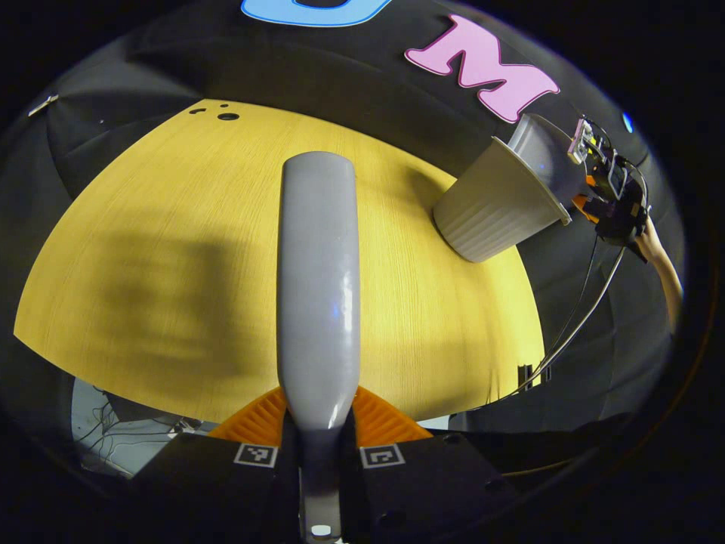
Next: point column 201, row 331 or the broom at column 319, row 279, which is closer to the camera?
The broom at column 319, row 279 is closer.

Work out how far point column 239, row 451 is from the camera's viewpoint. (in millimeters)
It's roughly 54 mm from the lens.

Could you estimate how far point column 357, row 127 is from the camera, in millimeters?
The depth is 568 mm.

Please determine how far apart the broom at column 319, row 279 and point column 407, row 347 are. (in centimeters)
About 25.8 cm apart.

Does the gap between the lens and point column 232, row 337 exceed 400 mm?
no

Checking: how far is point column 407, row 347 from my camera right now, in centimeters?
I'd say 31.8 cm.

